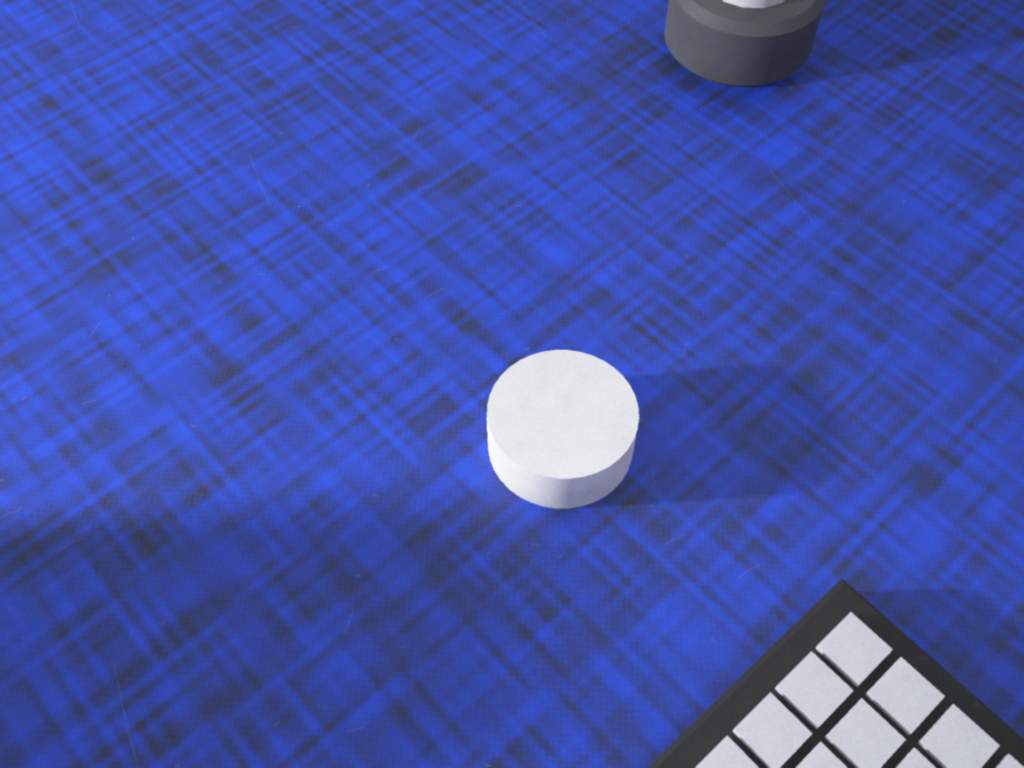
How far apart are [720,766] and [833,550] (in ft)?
0.30

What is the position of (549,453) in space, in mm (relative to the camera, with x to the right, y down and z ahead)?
(13, 23, 345)

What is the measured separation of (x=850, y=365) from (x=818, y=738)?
14.9cm

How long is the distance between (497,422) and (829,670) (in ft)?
0.43

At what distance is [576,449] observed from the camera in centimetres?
34.6

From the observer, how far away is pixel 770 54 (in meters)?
0.46

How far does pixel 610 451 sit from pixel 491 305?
0.304ft

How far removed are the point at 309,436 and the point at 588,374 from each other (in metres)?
0.10

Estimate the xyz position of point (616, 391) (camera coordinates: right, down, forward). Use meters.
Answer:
(0.037, 0.003, 0.359)

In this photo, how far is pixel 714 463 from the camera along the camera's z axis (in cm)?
36.8

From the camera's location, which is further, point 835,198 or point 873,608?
point 835,198

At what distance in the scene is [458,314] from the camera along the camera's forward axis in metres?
0.41

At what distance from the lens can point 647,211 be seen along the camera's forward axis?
0.44 m

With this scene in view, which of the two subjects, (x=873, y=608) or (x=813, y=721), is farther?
(x=873, y=608)

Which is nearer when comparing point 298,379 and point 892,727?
point 892,727

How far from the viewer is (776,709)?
30.3cm

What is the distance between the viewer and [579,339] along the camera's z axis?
15.71 inches

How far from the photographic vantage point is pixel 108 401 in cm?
38.4

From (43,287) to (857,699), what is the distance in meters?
0.34

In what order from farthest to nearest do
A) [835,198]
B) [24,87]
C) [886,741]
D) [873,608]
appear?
[24,87] > [835,198] > [873,608] > [886,741]

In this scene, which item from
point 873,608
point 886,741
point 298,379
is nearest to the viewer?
point 886,741

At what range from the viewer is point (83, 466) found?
368 mm

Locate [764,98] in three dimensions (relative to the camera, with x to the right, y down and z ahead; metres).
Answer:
(0.117, -0.132, 0.476)
